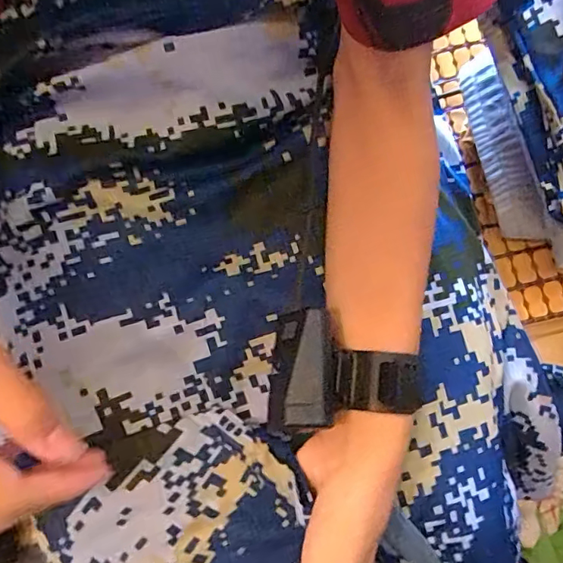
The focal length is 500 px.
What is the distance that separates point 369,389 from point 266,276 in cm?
12.5

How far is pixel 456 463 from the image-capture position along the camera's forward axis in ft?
1.043

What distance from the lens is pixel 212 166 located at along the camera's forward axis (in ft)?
1.255

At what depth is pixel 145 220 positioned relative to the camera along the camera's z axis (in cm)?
39.4

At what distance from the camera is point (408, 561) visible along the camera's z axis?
33.4 centimetres

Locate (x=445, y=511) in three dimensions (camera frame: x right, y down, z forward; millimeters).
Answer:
(109, 151, 313)

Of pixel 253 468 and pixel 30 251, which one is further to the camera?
pixel 30 251

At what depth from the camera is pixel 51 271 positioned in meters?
0.385

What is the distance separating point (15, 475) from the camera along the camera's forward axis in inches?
10.70

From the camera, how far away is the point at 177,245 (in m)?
0.391

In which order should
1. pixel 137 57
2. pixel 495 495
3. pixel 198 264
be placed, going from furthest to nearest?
pixel 198 264
pixel 137 57
pixel 495 495

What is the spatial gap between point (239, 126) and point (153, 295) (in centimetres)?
13.5

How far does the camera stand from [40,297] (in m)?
0.383

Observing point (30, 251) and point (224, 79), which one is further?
point (30, 251)

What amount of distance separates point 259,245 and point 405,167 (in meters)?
0.128

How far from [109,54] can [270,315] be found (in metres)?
0.199

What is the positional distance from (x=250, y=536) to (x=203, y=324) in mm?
146

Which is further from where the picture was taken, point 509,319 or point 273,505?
point 509,319

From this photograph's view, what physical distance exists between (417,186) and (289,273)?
117 millimetres

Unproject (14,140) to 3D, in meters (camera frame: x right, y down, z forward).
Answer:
(-0.179, -0.099, 0.399)

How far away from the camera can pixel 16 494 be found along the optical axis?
10.68 inches

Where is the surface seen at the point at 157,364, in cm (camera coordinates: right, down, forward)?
(-8.2, 5.8, 37.5)

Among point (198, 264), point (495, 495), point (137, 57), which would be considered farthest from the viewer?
point (198, 264)
